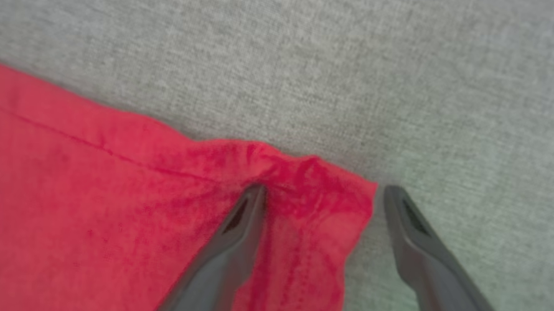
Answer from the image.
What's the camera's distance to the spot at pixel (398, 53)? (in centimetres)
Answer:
about 11 cm
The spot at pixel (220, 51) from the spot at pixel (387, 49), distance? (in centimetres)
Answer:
about 6 cm
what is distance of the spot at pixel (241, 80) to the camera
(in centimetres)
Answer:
about 12 cm
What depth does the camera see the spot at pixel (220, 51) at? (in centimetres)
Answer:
about 12 cm
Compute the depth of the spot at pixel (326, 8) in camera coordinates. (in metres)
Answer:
about 0.11 m
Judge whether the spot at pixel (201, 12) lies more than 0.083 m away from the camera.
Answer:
yes
